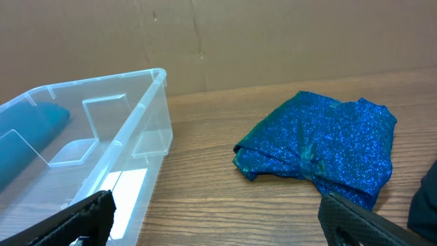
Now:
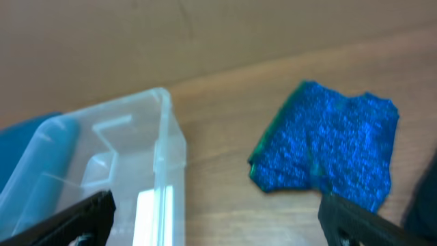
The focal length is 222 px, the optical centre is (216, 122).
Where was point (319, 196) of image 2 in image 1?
[312, 188]
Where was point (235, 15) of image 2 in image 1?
[241, 35]
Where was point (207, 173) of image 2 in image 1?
[189, 161]
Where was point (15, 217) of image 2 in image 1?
out of view
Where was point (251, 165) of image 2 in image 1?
[237, 152]
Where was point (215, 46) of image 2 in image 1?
[219, 62]
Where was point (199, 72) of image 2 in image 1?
[200, 87]
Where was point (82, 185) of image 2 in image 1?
[52, 163]
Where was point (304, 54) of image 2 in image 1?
[302, 81]
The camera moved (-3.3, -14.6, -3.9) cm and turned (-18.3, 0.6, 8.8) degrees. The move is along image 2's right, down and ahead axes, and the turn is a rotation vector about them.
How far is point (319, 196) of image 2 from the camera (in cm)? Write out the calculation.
In image 1: (312, 188)
Lens distortion: small
Without the rotation = (312, 188) rotated by (18.3, -0.6, -8.8) degrees = (310, 101)
Parallax in y = 101 - 196 = -95 px
Pixels from centre = 101 - 122 = -21 px
Depth = (focal length * move down - pixels from centre * move ahead) / parallax = (222 * (-14.6) - (-21) * (-3.9)) / (-95) = (-3241.2 - 81.9) / (-95) = -3323.1 / (-95) = 35.0 cm
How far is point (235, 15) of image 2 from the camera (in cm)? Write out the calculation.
In image 1: (241, 35)
Lens distortion: small
Without the rotation = (241, 35) rotated by (18.3, -0.6, -8.8) degrees = (221, -65)
Parallax in y = -65 - 15 = -80 px
Pixels from centre = -65 - 122 = -187 px
Depth = (focal length * move down - pixels from centre * move ahead) / parallax = (222 * (-14.6) - (-187) * (-3.9)) / (-80) = (-3241.2 - 729.3) / (-80) = -3970.5 / (-80) = 49.6 cm
